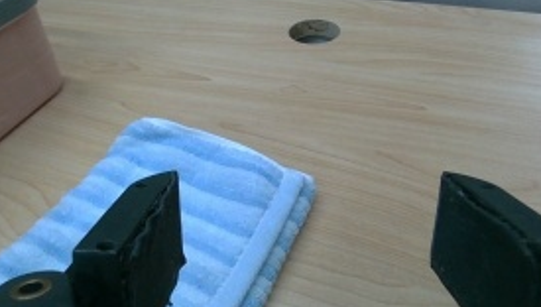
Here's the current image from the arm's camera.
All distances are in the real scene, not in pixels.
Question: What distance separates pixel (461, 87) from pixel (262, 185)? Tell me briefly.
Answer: The straight-line distance between pixel (461, 87) and pixel (262, 185) is 194mm.

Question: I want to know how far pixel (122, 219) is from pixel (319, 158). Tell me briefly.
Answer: Between pixel (122, 219) and pixel (319, 158), the distance is 217mm.

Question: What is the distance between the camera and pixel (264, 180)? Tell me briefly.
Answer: In camera coordinates, pixel (264, 180) has a depth of 240mm.

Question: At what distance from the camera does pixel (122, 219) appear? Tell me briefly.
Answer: The camera is separated from pixel (122, 219) by 77mm.

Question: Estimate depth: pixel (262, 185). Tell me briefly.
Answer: From the viewpoint of this photo, pixel (262, 185) is 237mm away.

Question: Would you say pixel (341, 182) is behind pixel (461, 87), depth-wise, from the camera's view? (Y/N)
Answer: N

